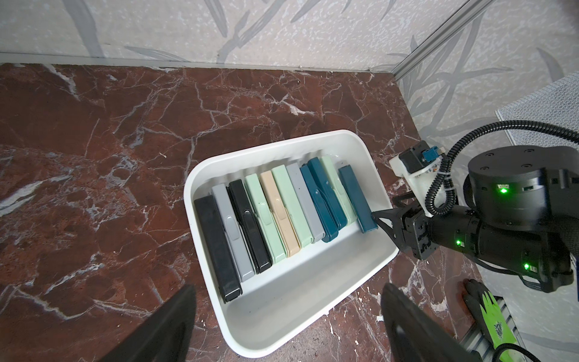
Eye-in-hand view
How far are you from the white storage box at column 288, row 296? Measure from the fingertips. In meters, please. Around 0.270 meters, I'd say.
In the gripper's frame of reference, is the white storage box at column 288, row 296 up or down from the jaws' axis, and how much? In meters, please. Move 0.222 meters down.
